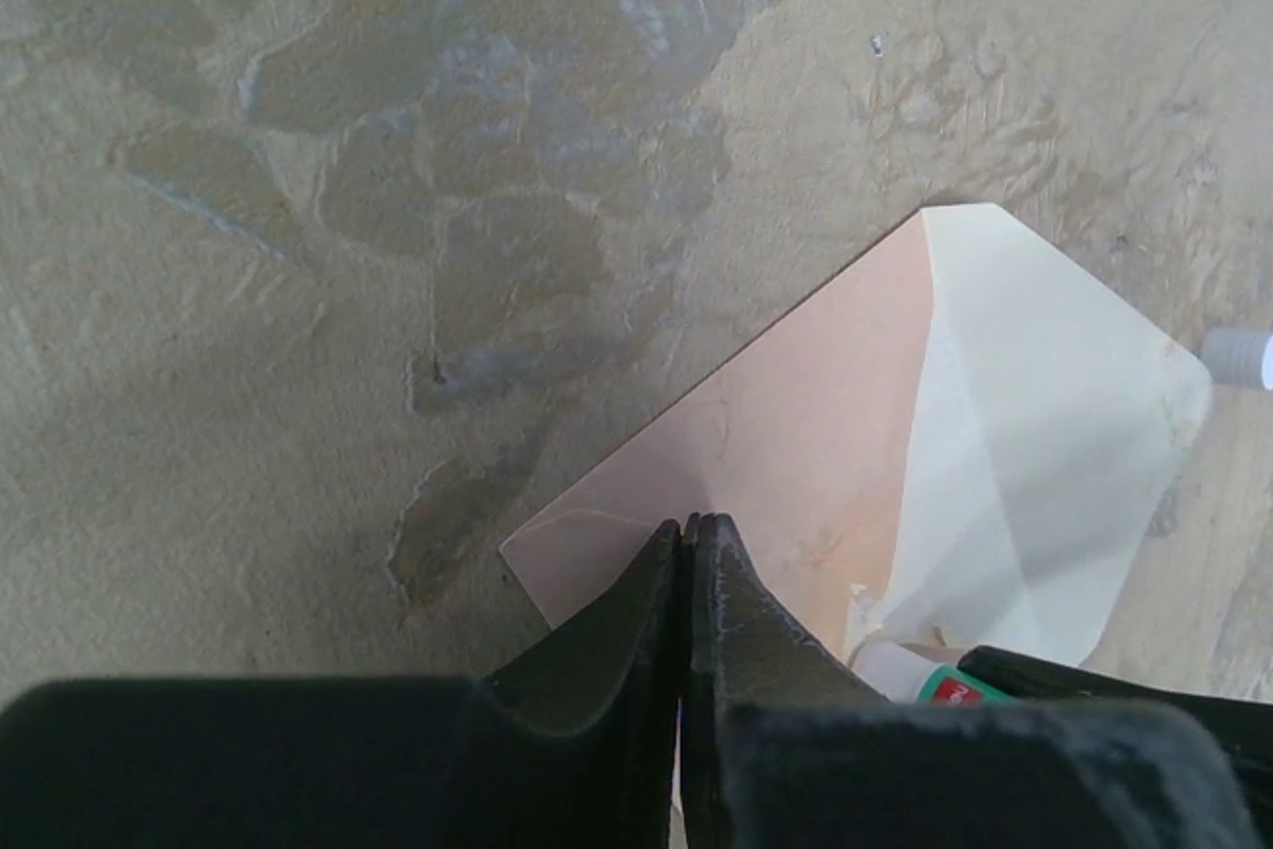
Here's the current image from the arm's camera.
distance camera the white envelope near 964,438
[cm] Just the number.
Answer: 21
